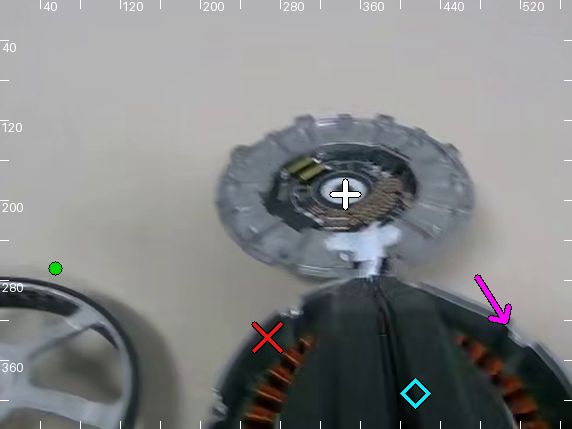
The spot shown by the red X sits 12.8 cm from the camera.
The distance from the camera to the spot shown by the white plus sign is 17.4 cm.
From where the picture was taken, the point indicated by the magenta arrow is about 12.5 cm away.
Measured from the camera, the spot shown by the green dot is 17.8 cm away.
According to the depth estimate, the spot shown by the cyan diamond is 6.0 cm from the camera.
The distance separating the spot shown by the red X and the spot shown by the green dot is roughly 9.5 cm.
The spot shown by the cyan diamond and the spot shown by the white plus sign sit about 11.8 cm from each other.
